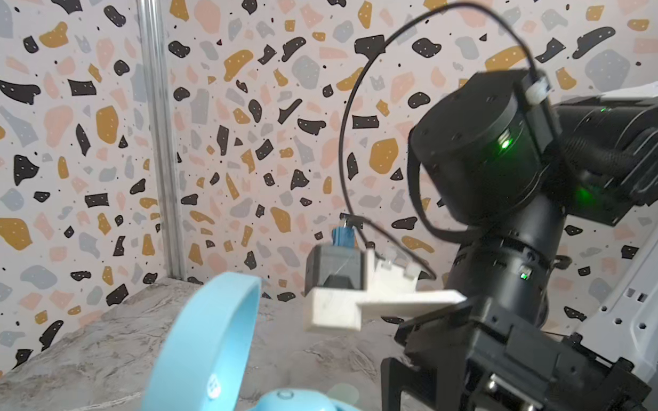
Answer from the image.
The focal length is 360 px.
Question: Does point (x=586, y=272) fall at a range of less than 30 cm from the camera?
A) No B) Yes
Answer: A)

